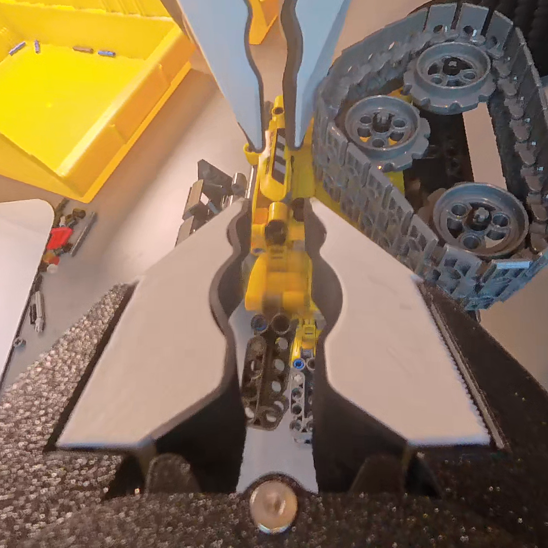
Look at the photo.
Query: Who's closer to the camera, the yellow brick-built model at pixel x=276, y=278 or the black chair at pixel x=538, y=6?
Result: The yellow brick-built model.
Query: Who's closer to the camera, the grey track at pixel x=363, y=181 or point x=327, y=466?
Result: The grey track at pixel x=363, y=181.
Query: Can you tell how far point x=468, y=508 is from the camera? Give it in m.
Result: 0.057 meters.
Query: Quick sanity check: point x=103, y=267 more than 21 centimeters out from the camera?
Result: Yes.
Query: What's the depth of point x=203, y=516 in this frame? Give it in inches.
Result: 2.1 inches.
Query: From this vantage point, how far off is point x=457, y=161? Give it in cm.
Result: 16.5 centimeters.
